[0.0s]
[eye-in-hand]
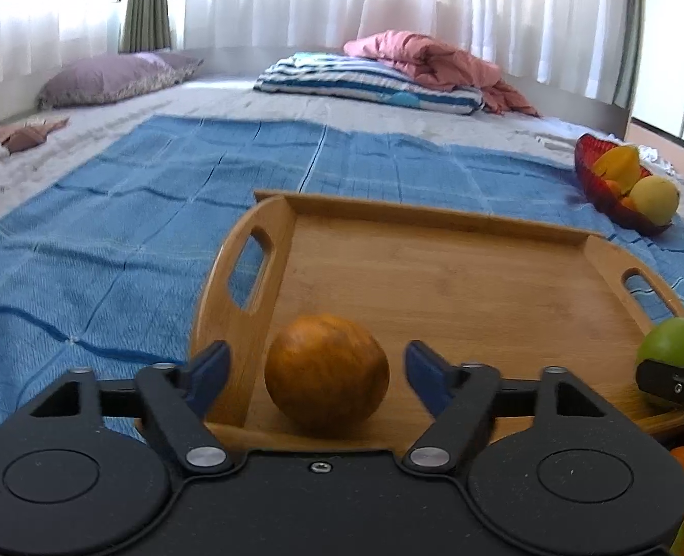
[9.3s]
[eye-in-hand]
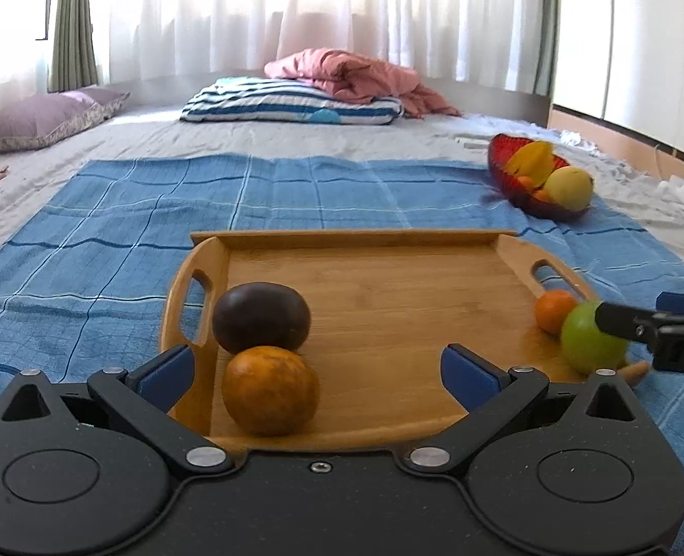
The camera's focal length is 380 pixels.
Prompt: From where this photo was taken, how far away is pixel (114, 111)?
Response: ~1269 millimeters

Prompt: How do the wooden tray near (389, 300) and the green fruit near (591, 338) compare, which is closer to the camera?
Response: The green fruit

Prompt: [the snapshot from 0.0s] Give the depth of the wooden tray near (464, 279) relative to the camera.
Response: ~284 millimeters

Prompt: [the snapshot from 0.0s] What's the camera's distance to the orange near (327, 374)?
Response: ~143 millimeters

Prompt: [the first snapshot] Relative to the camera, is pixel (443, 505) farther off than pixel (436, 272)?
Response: No

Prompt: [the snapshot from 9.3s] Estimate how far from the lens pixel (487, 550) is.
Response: ~40 millimeters

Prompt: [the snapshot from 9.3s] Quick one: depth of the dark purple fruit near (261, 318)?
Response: ~223 millimeters

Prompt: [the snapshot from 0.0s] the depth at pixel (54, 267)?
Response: ~246 millimeters

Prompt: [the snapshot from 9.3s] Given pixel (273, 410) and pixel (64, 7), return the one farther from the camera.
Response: Pixel (64, 7)

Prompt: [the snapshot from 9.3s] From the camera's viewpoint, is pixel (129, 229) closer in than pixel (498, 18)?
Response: Yes

